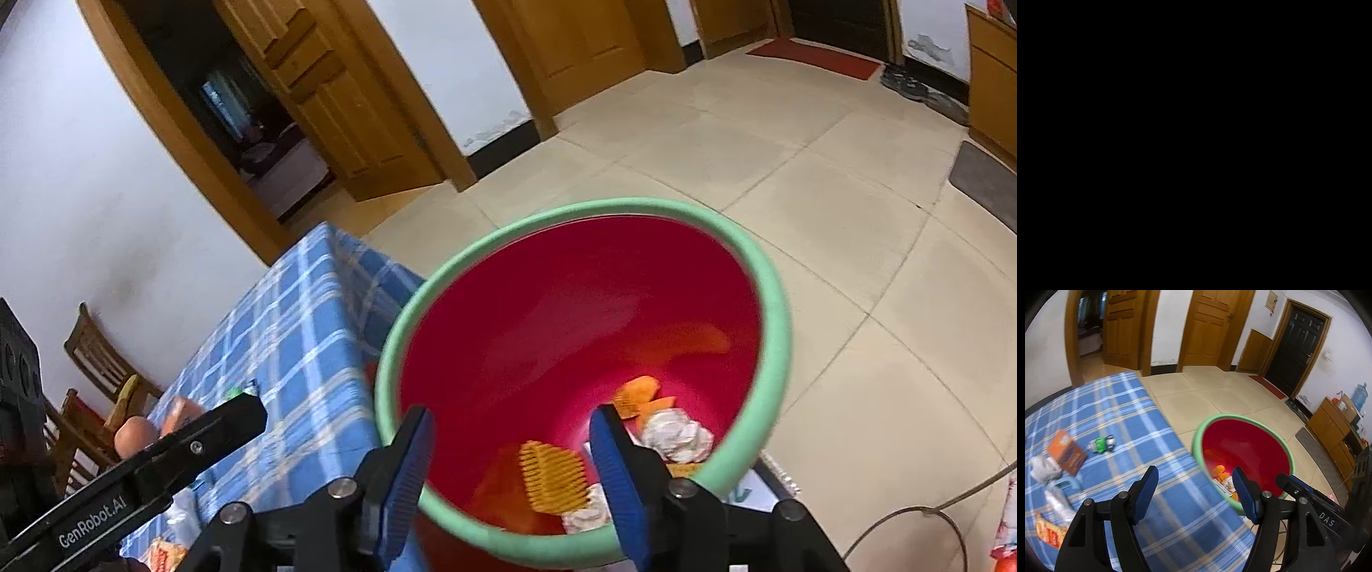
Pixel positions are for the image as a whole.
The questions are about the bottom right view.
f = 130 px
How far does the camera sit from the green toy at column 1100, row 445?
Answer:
roughly 16.5 cm
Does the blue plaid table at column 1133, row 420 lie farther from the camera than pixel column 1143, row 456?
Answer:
yep
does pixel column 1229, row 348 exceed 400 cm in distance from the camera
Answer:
nope
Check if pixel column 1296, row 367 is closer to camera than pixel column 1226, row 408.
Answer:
nope
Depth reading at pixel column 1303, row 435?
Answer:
roughly 135.8 cm
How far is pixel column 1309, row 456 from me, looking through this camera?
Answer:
roughly 112.5 cm
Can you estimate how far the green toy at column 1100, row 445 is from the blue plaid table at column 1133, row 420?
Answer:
roughly 8.1 cm
